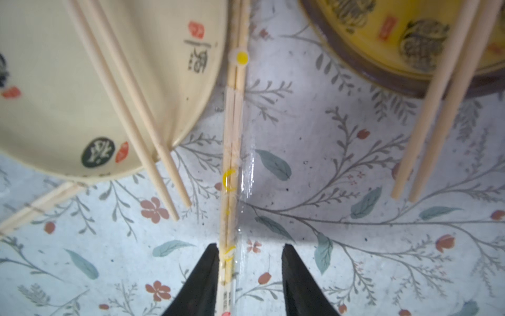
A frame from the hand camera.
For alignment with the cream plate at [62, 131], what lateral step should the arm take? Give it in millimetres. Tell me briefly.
Something like 107 mm left.
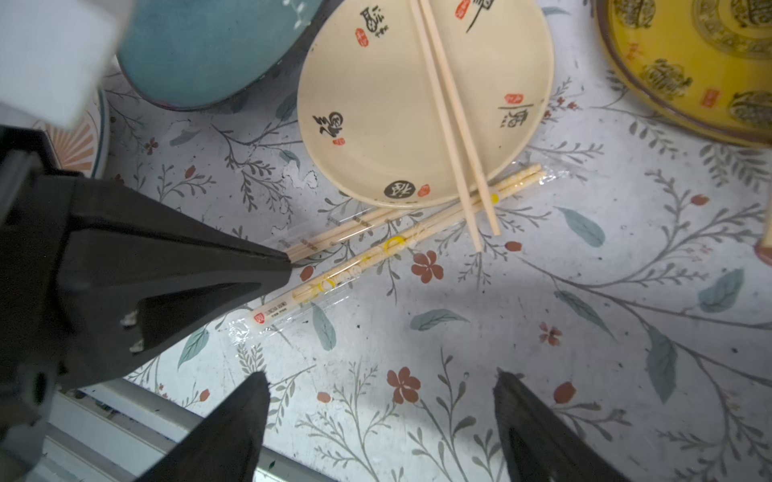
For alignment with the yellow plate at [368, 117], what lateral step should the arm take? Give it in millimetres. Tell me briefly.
Something like 11 mm left.
